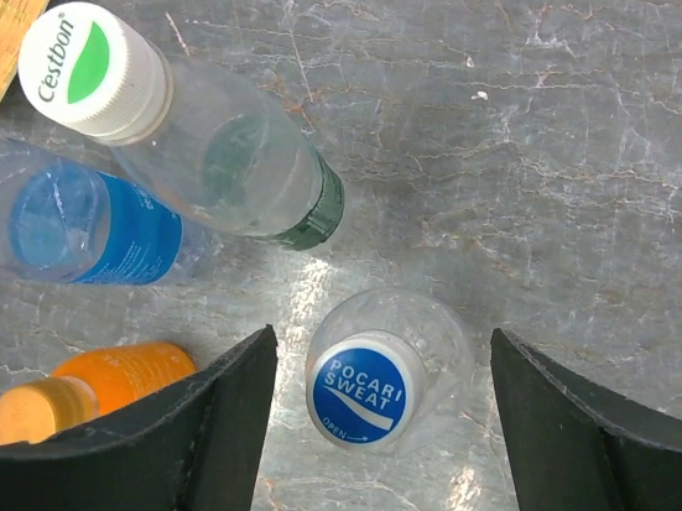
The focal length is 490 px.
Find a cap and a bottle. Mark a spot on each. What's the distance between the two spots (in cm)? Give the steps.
Cap: pixel (90, 74), depth: about 12.1 cm
Bottle: pixel (198, 136), depth: about 15.8 cm
Gap in the image plane: about 1.4 cm
Depth gap = 15.8 - 12.1 = 3.7 cm
Total distance = sqrt(gap in the image plane^2 + depth gap^2) = sqrt(1.4^2 + 3.7^2) = 4.0 cm
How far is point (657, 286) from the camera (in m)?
0.314
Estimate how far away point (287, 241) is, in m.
0.258
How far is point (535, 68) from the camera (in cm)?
33.3
